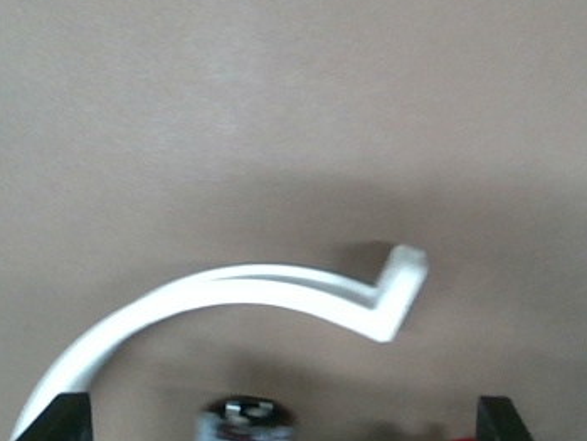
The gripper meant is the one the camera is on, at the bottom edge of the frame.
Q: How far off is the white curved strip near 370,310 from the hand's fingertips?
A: around 4.5cm
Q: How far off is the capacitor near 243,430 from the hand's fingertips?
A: around 3.7cm
